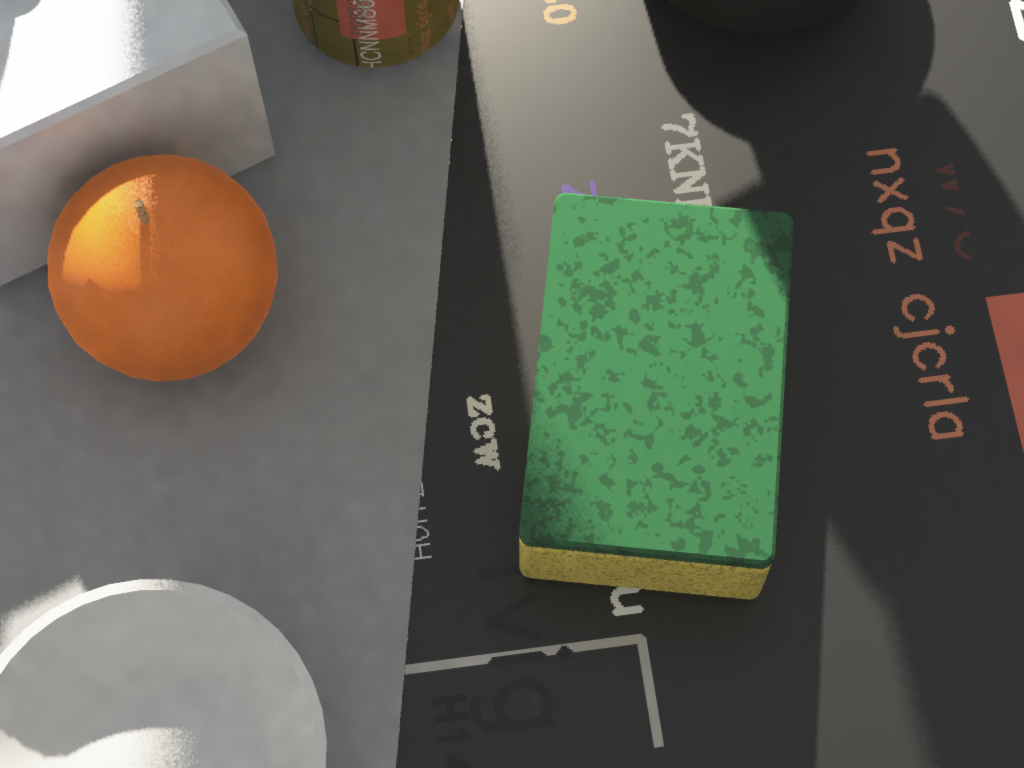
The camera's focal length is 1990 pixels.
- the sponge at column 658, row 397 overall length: 0.110 m.
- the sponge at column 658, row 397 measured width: 0.068 m.
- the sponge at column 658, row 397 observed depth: 0.547 m.
